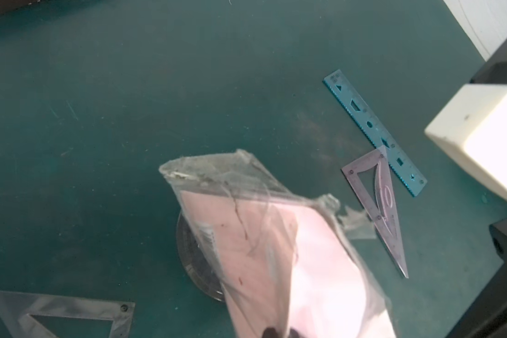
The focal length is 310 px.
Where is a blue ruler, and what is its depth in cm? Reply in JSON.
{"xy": [338, 84], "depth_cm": 34.9}
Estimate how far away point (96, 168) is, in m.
0.22
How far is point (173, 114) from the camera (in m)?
0.26
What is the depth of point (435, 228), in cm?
32.9
